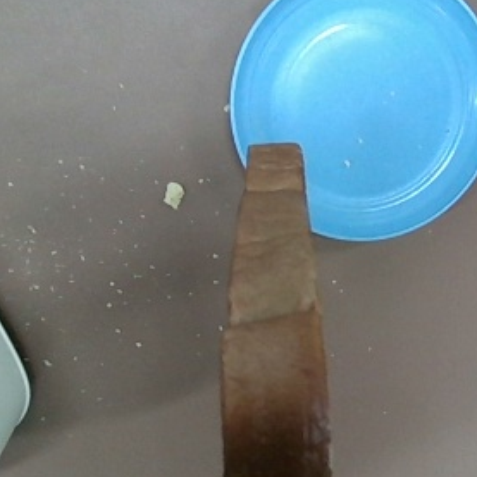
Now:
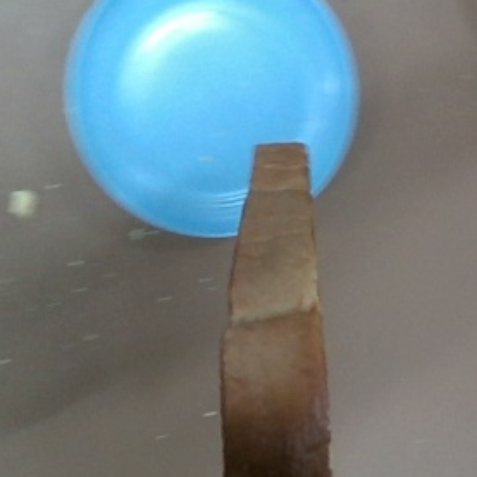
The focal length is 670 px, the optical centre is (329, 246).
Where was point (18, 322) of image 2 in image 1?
[157, 308]
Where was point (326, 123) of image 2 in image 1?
[465, 135]
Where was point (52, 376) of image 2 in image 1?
[182, 362]
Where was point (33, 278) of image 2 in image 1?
[175, 266]
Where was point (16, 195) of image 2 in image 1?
[170, 186]
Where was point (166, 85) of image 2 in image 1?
[318, 90]
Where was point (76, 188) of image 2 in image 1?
[224, 184]
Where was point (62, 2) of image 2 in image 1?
[230, 6]
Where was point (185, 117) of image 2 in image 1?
[332, 122]
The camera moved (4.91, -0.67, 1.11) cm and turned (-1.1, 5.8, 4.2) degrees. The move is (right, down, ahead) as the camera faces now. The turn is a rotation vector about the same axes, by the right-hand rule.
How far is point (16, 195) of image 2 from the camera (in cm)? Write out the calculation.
Match in image 1: (170, 186)
Lens distortion: small
Corrected for the turn = (170, 186) rotated by (1.1, -5.8, -4.2) degrees = (91, 186)
Shift in x = 91 − 16 = 75 px
Pixels from centre = 91 − 329 = -238 px
Depth = (focal length × move right − pixels from centre × move ahead) / shift = (670 × 4.91 − (-238) × 1.11) / 75 = (3289.7 − (-264.18)) / 75 = 3553.88 / 75 = 47.4 cm
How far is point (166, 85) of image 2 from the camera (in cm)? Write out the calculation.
Match in image 1: (318, 90)
Lens distortion: small
Corrected for the turn = (318, 90) rotated by (1.1, -5.8, -4.2) degrees = (238, 79)
Shift in x = 238 − 166 = 72 px
Pixels from centre = 238 − 329 = -91 px
Depth = (focal length × move right − pixels from centre × move ahead) / shift = (670 × 4.91 − (-91) × 1.11) / 72 = (3289.7 − (-101.01)) / 72 = 3390.71 / 72 = 47.1 cm
